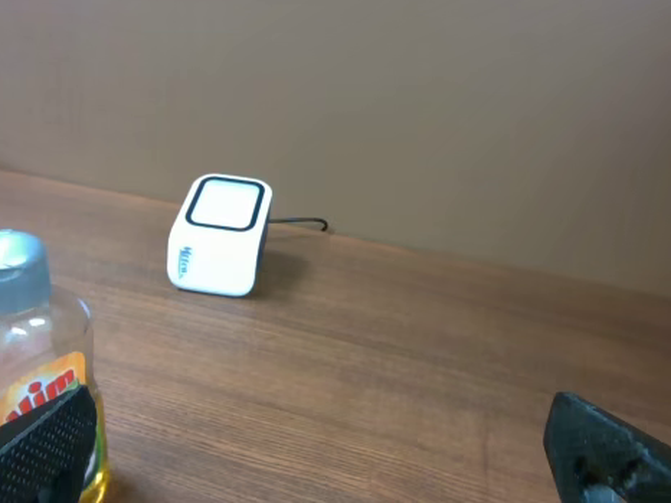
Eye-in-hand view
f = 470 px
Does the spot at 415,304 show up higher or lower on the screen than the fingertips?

Higher.

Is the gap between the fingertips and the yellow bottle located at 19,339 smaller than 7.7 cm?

No.

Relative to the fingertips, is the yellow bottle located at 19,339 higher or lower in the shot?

Higher.

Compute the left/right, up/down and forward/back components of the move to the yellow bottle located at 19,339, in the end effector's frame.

Left: 12.8 cm / down: 4.8 cm / forward: 8.9 cm.

